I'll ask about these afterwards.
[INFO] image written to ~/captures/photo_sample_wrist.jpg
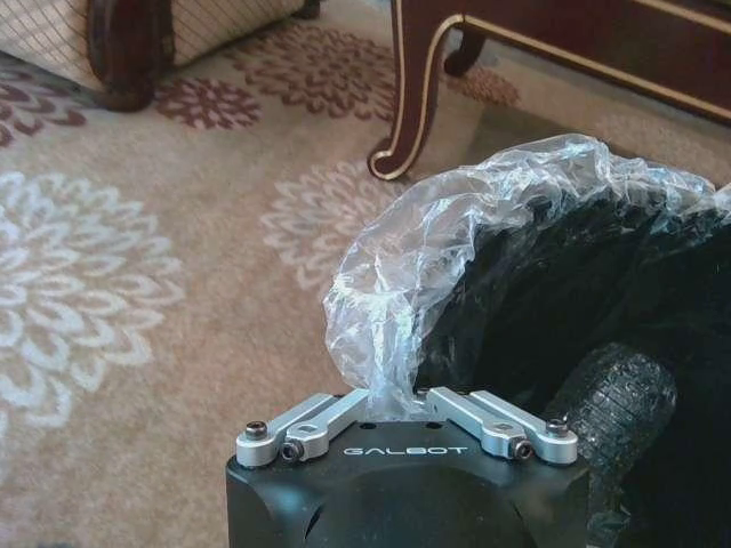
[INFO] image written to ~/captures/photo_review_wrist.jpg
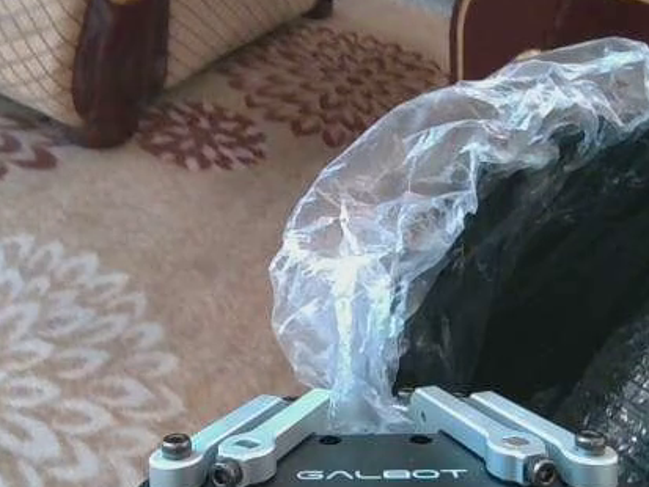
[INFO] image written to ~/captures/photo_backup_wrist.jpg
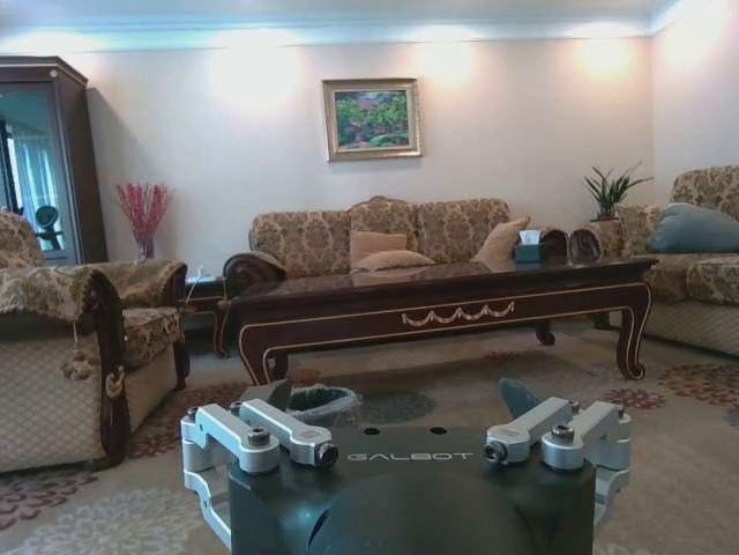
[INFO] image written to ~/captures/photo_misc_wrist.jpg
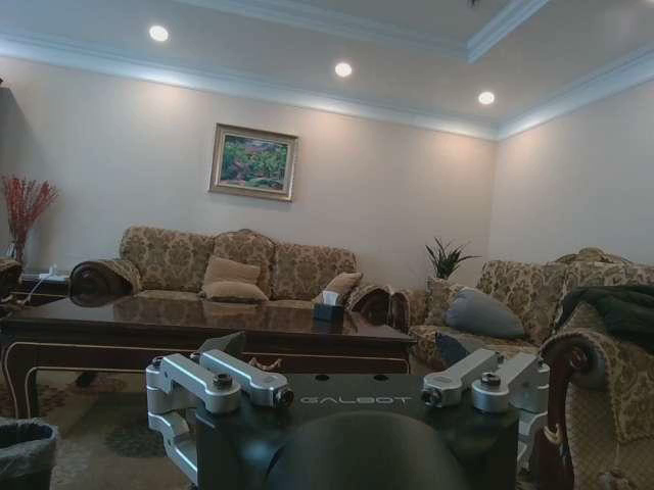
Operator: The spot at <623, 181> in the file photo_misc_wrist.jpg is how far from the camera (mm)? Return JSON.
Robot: {"answer_mm": 2923}
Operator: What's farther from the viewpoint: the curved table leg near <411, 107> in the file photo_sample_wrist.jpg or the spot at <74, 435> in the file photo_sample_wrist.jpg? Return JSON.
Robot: {"answer": "curved table leg near <411, 107> in the file photo_sample_wrist.jpg"}
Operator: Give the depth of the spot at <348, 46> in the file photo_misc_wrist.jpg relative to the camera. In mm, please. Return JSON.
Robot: {"answer_mm": 3198}
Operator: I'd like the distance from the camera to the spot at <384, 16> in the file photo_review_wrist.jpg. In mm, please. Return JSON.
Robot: {"answer_mm": 1710}
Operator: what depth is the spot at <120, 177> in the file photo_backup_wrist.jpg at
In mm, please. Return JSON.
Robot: {"answer_mm": 3601}
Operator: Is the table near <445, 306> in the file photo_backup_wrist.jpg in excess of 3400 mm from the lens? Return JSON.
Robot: {"answer": false}
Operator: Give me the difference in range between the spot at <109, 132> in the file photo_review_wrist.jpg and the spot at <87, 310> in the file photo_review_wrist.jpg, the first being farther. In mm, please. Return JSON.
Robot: {"answer_mm": 222}
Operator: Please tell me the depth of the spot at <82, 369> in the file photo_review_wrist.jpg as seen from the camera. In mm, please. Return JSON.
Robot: {"answer_mm": 642}
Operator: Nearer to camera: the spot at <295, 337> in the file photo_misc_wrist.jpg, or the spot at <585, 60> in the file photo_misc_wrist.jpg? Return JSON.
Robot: {"answer": "spot at <295, 337> in the file photo_misc_wrist.jpg"}
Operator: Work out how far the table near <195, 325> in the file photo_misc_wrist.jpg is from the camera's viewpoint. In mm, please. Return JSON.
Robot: {"answer_mm": 1701}
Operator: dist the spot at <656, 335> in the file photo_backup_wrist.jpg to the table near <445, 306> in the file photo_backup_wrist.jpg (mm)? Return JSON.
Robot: {"answer_mm": 1448}
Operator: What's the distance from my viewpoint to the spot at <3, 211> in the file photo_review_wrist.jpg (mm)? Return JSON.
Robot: {"answer_mm": 798}
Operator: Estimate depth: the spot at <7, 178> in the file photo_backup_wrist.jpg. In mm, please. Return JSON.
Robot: {"answer_mm": 3109}
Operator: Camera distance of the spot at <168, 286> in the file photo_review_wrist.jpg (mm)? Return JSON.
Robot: {"answer_mm": 758}
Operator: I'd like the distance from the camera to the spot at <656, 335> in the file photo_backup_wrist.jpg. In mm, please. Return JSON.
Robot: {"answer_mm": 2457}
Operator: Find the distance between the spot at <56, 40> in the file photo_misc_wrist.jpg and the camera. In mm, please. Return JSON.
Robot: {"answer_mm": 3509}
